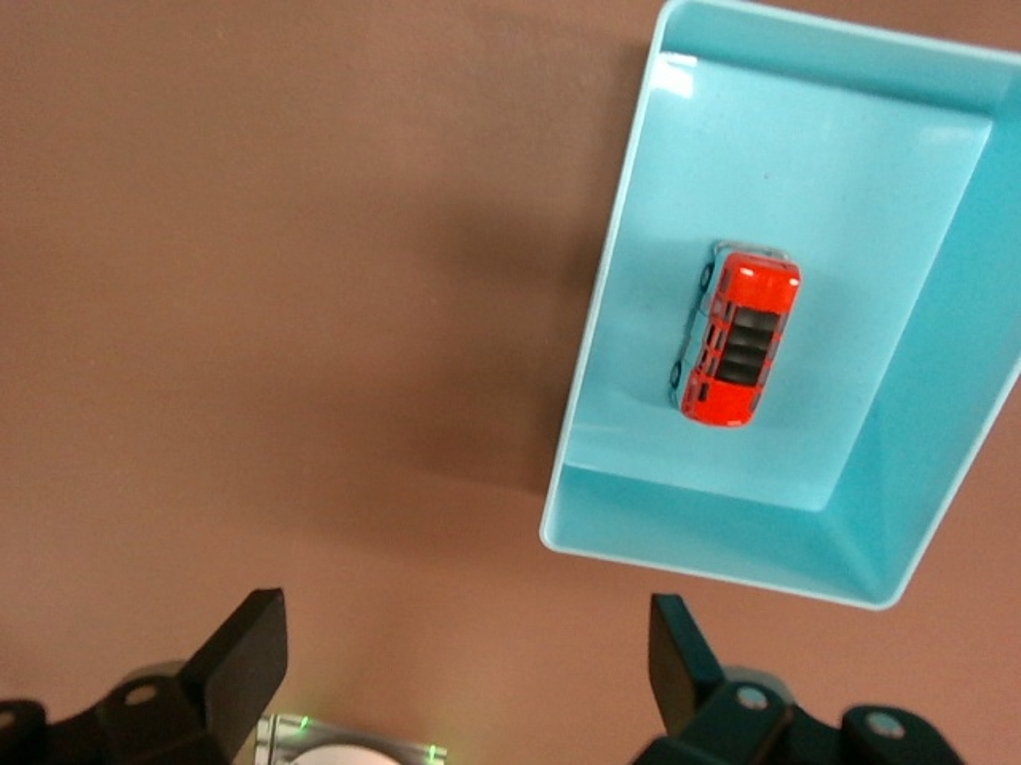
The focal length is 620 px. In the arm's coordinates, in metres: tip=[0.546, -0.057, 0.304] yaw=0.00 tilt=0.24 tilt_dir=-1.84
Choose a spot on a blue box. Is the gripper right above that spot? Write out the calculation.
Blue box: pixel (849, 147)
Where the gripper would land: (522, 322)
Offset right in the picture ≈ 0.210 m
Offset up in the picture ≈ 0.119 m
Picture right, in the arm's axes = (cos(yaw), sin(yaw)) = (cos(0.00), sin(0.00)) = (1.000, 0.000)
Picture up, in the arm's axes = (-sin(yaw), cos(yaw)) = (0.000, 1.000)
Move = offset right · picture right + offset up · picture up = 0.210 · (1.000, 0.000) + 0.119 · (0.000, 1.000) = (0.210, 0.119) m
New position = tip + move = (0.546, -0.057) + (0.210, 0.119) = (0.756, 0.062) m
Distance to move = √(0.210² + 0.119²) = 0.241 m
Lined up (within 0.02 m)? 0.241 ≥ 0.02, so no
